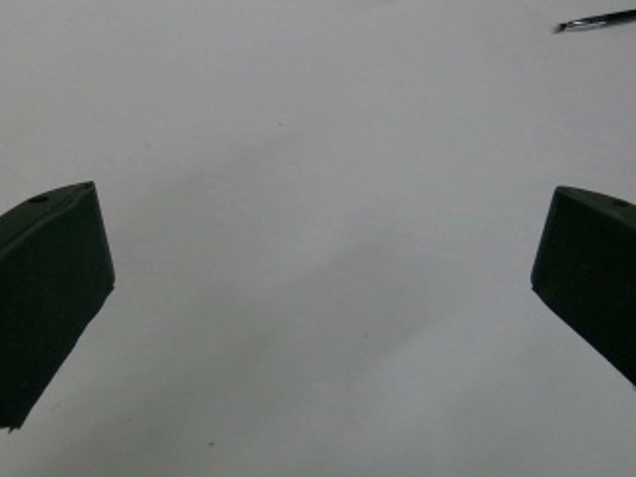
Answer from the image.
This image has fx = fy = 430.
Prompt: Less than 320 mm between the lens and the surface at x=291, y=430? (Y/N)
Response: Y

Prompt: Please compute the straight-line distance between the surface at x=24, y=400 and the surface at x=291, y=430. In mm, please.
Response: around 92 mm

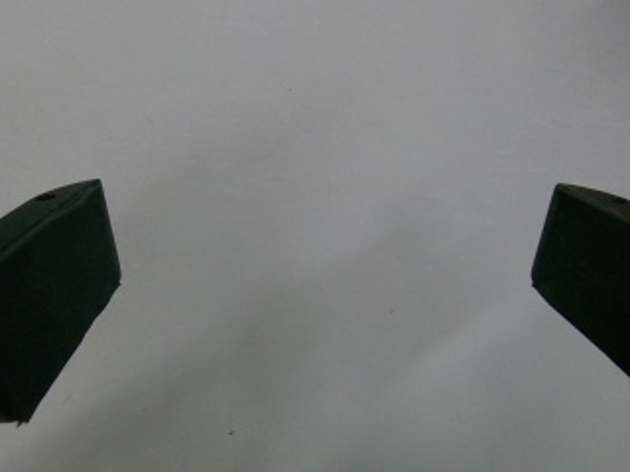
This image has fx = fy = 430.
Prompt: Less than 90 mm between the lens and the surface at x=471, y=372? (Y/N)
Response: N

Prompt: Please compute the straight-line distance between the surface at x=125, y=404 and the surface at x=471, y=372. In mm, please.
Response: around 109 mm

